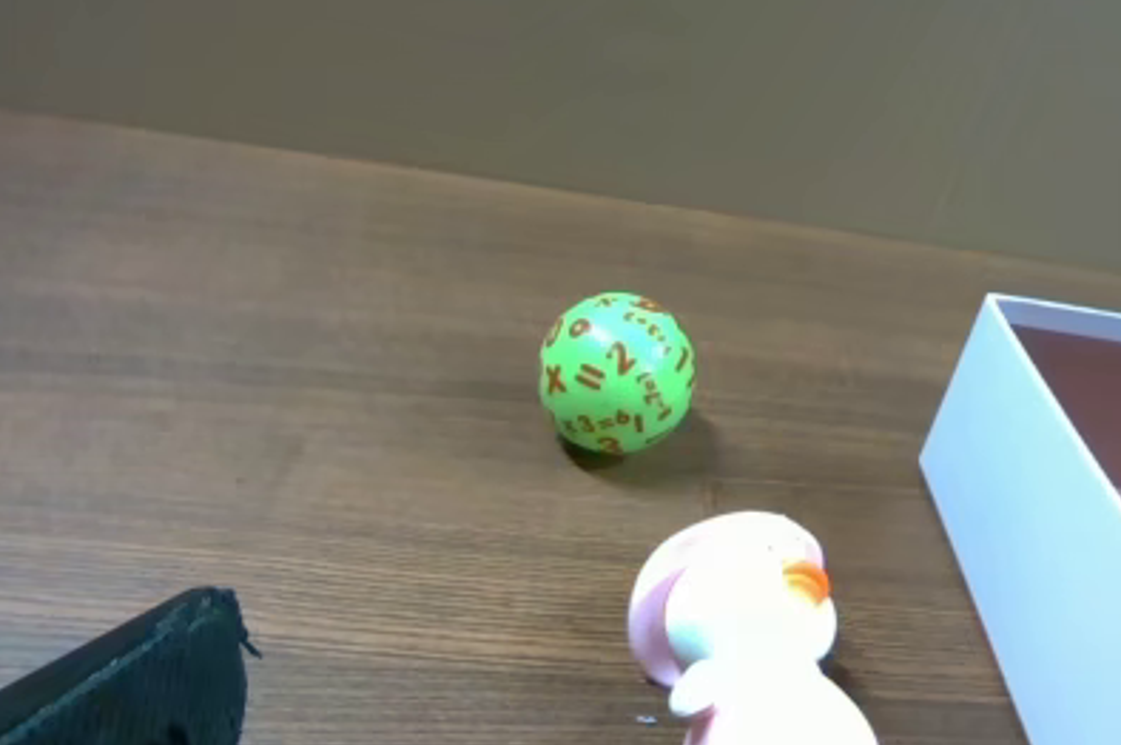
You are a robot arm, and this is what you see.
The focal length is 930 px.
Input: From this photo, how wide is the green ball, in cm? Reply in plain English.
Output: Somewhere near 6.0 cm.
